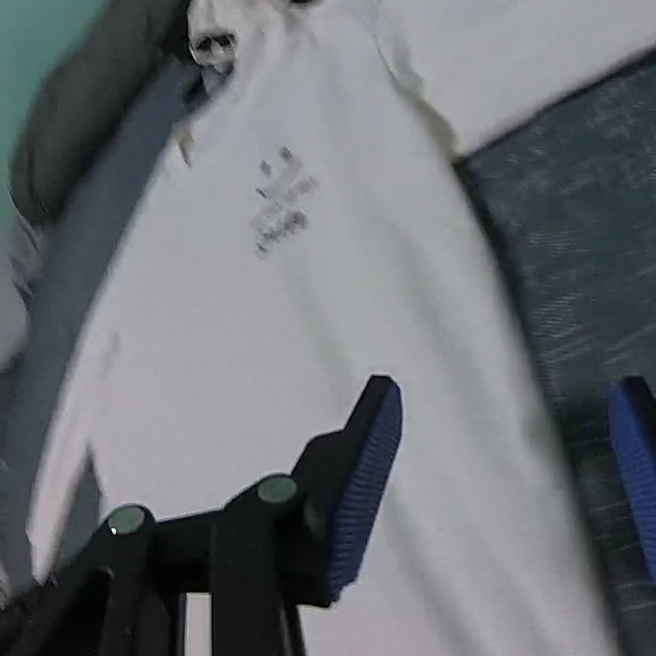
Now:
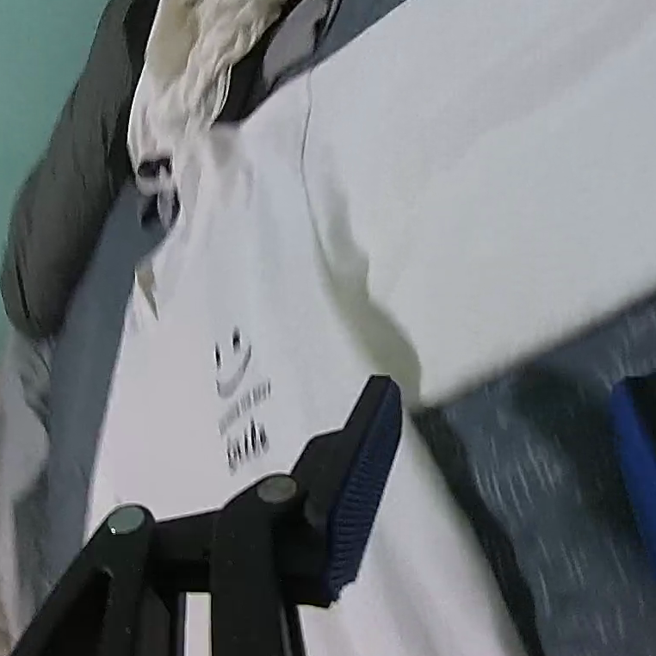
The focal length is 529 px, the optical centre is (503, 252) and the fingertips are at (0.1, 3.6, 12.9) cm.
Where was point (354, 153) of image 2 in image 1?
[419, 20]
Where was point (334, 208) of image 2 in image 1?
[399, 52]
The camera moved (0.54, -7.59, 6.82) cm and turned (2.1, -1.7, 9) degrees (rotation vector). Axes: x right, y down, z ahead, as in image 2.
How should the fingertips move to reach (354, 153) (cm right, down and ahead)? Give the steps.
Match in image 1: (419, 20)
Lens distortion: too large to triangulate
Depth ~ 22.5 cm
Right of the camera ~ -6.6 cm
Down from the camera ~ -4.4 cm
From the fingertips = (right, down, depth) - fingertips = (-6.6, -4.4, 22.5) - (0.1, 3.6, 12.9) = (-6.7, -8.0, 9.6) cm
Between the fingers? no
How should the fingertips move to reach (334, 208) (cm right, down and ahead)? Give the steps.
Match in image 1: (399, 52)
Lens distortion: too large to triangulate
Depth ~ 22.1 cm
Right of the camera ~ -7.3 cm
Down from the camera ~ -1.9 cm
From the fingertips = (right, down, depth) - fingertips = (-7.3, -1.9, 22.1) - (0.1, 3.6, 12.9) = (-7.4, -5.5, 9.2) cm
Between the fingers? no
